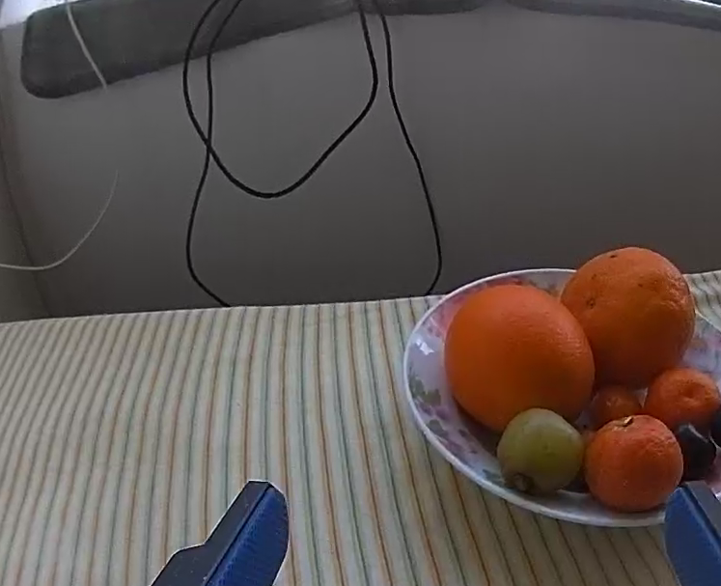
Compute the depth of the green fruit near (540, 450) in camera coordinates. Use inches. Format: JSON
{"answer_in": 8.3}
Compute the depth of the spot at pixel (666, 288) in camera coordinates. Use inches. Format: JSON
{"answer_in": 9.9}
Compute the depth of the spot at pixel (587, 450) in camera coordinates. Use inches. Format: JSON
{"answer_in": 8.3}
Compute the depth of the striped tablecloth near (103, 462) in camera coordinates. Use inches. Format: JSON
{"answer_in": 10.8}
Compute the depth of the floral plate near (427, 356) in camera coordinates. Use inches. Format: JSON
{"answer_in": 11.3}
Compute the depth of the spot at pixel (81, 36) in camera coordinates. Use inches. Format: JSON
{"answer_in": 17.8}
